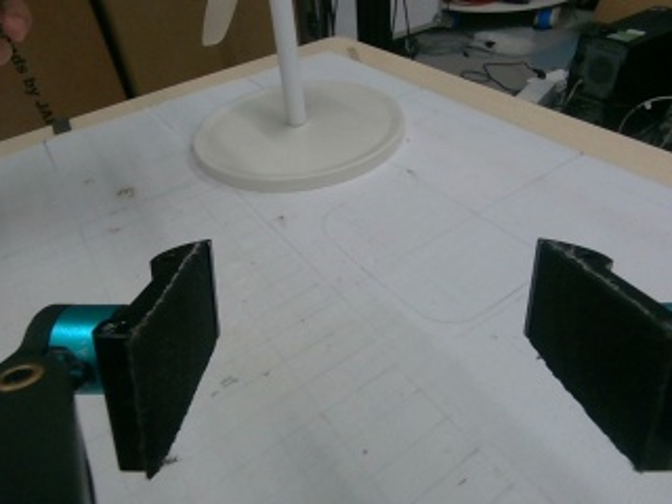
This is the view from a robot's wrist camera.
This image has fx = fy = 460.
1. The surface at 179,141 or the surface at 295,316, farther from camera?
The surface at 179,141
2. Estimate the distance from the camera to the surface at 360,316. In cm, please.
27.7 cm
3. I'm trying to figure out if the surface at 538,421 or the surface at 127,295 is closer to the camera. Which?
The surface at 538,421
4. camera to the surface at 280,448 distance pls
In cm, please.
21.9 cm
5. Find the distance between the surface at 360,316 and the surface at 280,448. In cm, please.
9.1 cm
6. Give me the depth of the surface at 532,408. In cm, please.
22.5 cm
